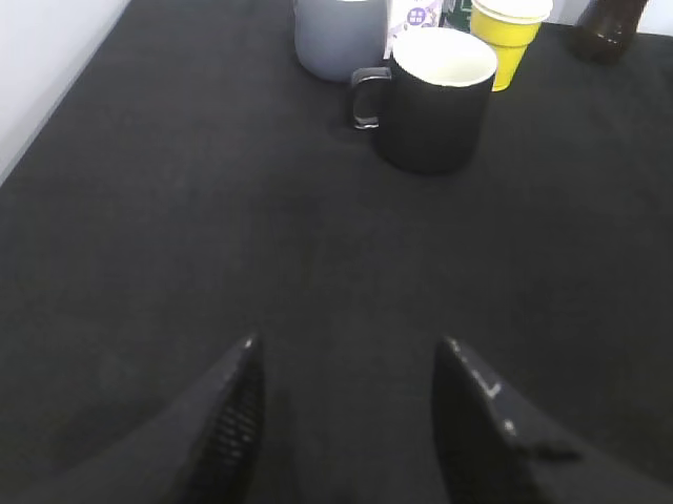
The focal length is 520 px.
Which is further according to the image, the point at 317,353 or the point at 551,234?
the point at 551,234

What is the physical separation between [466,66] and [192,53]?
0.895ft

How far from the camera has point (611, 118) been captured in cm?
49.8

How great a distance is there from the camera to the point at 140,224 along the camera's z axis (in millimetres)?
365

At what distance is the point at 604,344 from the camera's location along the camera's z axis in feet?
1.074

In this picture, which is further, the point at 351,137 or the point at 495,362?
the point at 351,137

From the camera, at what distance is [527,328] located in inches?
13.02

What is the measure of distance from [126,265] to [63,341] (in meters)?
0.061

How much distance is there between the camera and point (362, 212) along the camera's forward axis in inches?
15.31

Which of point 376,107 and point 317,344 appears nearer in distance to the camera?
point 317,344

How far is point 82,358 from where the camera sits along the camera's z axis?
0.972 feet

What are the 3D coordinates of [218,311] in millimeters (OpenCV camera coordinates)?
(-74, 48, 322)

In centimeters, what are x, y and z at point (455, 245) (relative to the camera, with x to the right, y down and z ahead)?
(8.6, 0.8, 37.4)

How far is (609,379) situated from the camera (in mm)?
311

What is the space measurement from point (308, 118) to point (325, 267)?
0.560 ft

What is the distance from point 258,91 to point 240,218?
16.5 cm

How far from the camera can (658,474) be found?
0.276 metres

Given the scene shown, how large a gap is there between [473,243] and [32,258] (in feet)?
0.985

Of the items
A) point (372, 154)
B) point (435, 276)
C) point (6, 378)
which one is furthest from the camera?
point (372, 154)

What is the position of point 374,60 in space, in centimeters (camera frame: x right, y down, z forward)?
(3.7, -17.1, 50.7)

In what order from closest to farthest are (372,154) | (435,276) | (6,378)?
1. (6,378)
2. (435,276)
3. (372,154)

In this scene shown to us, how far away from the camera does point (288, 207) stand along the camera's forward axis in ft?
1.271

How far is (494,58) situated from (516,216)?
0.121 meters
